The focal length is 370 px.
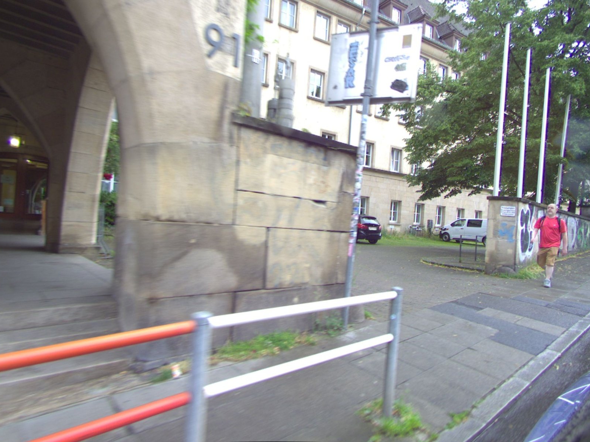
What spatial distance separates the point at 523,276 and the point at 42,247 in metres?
10.5

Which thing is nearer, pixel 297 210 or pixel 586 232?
pixel 297 210

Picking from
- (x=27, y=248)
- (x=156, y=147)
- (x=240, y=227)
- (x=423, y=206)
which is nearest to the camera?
(x=156, y=147)

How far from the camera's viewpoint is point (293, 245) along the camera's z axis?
13.0 ft

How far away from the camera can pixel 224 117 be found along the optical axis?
331cm

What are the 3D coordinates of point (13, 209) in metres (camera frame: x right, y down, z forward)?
(-11.04, -0.42, 13.76)

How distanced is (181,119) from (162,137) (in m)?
0.24

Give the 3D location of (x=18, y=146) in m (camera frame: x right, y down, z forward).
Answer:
(-9.26, -2.42, 11.76)

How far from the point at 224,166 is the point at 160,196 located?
677mm

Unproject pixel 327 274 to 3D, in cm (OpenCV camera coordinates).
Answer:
(72, 116, 827)

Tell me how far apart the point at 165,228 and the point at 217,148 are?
0.86 meters

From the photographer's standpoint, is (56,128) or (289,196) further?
(56,128)

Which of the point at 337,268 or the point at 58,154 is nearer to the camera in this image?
the point at 58,154

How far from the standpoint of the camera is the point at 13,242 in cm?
734

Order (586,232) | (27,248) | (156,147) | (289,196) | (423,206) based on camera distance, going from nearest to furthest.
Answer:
(156,147), (289,196), (27,248), (586,232), (423,206)

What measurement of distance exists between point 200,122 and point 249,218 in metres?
0.99

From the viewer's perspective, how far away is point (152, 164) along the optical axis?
2.93 meters

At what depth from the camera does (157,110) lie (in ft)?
9.52

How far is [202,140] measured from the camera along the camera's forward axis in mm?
3169

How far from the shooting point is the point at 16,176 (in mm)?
13908

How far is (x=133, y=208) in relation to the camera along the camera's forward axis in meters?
3.18

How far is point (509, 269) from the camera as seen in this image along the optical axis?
902cm

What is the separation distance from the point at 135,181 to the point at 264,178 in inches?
48.0
